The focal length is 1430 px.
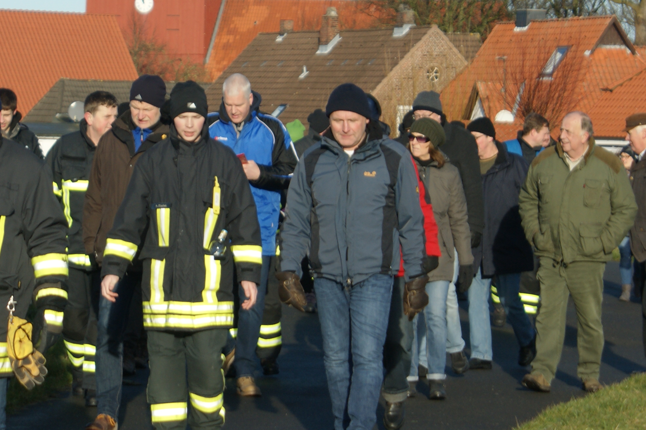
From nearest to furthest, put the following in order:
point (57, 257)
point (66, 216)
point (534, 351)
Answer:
point (57, 257) < point (66, 216) < point (534, 351)

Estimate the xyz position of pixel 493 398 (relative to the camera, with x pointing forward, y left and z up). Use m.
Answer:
(10.57, -1.23, -1.33)

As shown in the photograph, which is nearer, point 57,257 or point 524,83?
point 57,257

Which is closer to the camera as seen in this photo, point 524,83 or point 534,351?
point 534,351

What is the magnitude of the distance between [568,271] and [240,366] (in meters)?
2.50

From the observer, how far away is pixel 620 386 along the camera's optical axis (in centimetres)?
1078

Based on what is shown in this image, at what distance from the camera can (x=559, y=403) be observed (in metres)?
10.3

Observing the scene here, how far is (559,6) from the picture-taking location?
61.6 m

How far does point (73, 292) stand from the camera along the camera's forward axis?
8891 millimetres

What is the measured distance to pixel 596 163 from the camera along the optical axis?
10.6 metres

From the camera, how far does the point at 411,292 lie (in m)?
8.15

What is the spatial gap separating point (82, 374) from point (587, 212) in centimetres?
380

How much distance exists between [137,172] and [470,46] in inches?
2550

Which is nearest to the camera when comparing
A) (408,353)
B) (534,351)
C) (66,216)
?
(66,216)

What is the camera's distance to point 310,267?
26.8 ft

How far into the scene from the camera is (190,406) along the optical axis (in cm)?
837

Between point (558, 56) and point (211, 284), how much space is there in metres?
50.2

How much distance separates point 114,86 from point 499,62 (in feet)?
72.9

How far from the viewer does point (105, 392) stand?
877 cm

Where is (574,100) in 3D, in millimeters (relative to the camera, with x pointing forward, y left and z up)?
(52654, -9078, 4165)

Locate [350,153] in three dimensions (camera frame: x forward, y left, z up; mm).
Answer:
(8029, -154, 345)

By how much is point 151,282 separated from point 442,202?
3376mm

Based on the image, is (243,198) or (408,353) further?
(408,353)
